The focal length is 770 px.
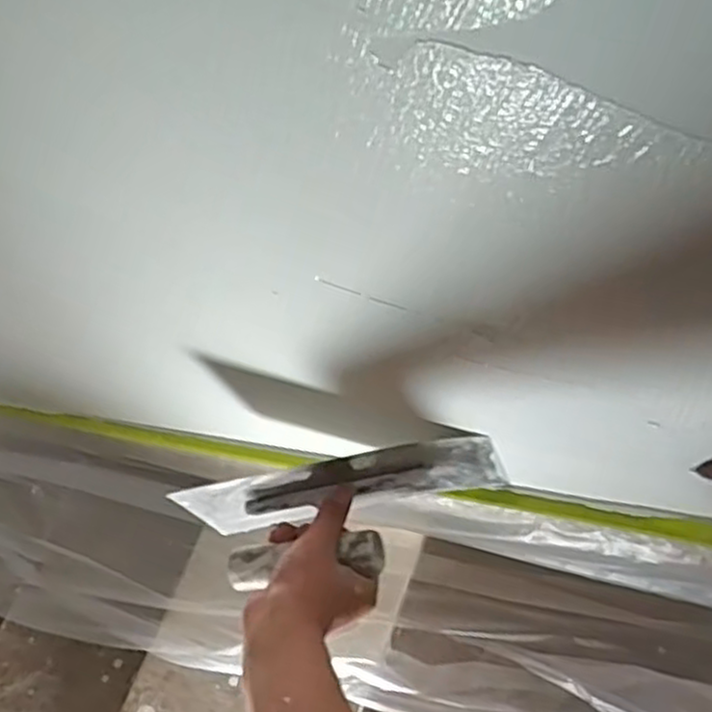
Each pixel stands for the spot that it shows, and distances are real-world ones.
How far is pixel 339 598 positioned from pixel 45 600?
62.7 cm

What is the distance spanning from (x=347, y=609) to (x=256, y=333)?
65.0 cm

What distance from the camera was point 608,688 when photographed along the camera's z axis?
21.30 inches

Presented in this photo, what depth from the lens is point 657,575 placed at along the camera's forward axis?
1.772ft

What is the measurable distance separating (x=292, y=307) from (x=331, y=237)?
11.2cm

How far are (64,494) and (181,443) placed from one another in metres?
0.328

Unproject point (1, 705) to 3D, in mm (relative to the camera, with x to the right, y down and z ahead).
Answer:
(-460, 453, 943)

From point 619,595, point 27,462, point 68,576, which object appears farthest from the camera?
point 27,462

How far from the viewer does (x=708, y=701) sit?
1.651 feet

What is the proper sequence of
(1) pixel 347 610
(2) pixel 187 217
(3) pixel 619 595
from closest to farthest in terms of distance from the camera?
(1) pixel 347 610 → (3) pixel 619 595 → (2) pixel 187 217

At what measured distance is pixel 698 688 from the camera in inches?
20.11

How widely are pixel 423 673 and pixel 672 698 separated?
0.645 ft

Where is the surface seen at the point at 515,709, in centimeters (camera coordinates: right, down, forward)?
(12.1, 26.8, 56.8)

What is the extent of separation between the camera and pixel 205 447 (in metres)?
0.828

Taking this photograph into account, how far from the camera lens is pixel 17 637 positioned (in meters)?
0.965

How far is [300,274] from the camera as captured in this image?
3.635 ft

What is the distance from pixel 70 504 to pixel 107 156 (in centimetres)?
47.5

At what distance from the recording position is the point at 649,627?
0.576m

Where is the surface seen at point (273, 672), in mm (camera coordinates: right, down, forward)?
(-50, 193, 452)

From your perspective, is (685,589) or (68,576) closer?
(685,589)

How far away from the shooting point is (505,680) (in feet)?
1.937

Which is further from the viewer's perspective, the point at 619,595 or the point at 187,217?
the point at 187,217

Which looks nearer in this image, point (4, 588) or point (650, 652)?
point (650, 652)
